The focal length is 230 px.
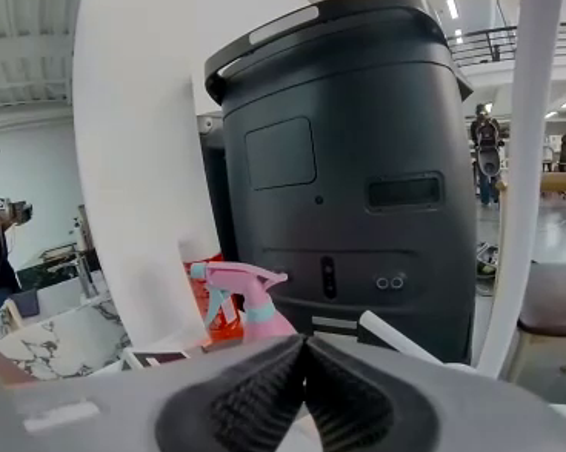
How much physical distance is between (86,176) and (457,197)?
62.9cm

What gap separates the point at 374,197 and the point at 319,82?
0.744 feet

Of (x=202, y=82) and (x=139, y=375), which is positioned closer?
(x=139, y=375)

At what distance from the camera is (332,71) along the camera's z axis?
35.2 centimetres

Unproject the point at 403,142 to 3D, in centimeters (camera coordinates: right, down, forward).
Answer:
(19.4, -13.7, 33.5)

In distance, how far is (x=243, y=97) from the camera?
0.460 meters

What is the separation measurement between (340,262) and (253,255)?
21.0cm

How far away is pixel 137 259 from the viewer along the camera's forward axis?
0.403 metres

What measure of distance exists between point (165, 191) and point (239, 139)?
0.193m

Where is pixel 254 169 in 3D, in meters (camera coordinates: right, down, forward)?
(-0.060, -0.118, 0.480)

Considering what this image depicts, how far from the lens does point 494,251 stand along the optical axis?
1.302 meters

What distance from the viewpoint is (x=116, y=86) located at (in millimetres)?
346

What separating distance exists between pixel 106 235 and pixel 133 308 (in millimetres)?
144

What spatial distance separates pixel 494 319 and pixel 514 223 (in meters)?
0.057

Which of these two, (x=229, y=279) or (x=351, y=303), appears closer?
(x=229, y=279)

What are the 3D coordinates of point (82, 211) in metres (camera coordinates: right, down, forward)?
(-0.346, -0.025, 0.334)

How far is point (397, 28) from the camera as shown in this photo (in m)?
0.287

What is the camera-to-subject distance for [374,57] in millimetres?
319

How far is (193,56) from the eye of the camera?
45.1 cm

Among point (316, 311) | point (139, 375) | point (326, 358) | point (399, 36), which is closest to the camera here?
point (139, 375)

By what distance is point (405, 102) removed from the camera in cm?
32.0

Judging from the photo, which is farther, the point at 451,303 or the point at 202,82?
the point at 202,82

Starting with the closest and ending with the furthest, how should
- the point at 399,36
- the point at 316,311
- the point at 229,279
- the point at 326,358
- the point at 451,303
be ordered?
the point at 326,358
the point at 229,279
the point at 399,36
the point at 451,303
the point at 316,311
